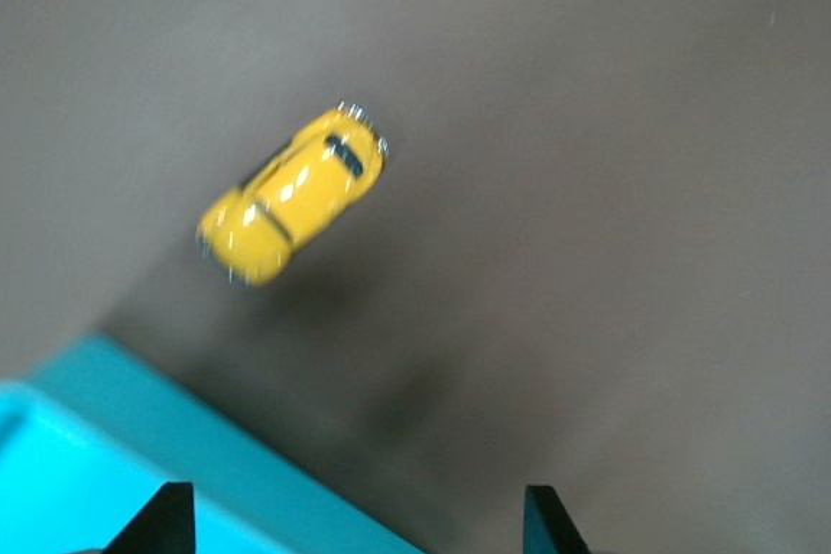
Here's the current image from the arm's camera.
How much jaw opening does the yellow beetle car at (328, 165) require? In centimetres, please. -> The yellow beetle car at (328, 165): about 5 centimetres.
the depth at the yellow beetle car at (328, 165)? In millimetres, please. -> 278 millimetres, roughly.
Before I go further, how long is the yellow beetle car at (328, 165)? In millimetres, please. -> Around 108 millimetres, longest side.
